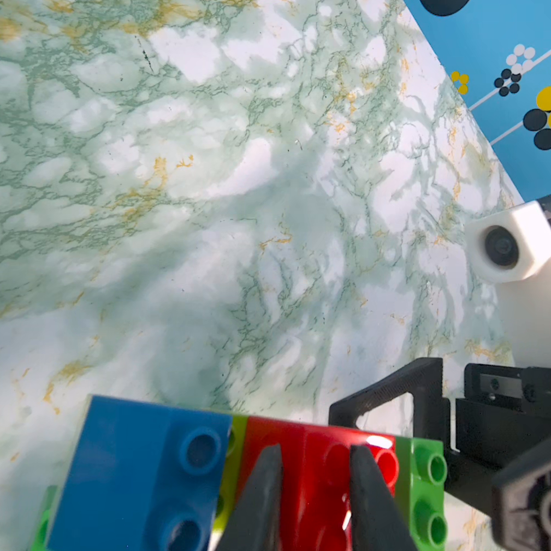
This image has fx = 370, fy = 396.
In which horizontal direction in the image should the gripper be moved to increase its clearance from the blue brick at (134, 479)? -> Right.
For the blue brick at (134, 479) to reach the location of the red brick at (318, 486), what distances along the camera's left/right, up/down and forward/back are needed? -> Right 4.2 cm, down 0.7 cm, forward 0.9 cm.
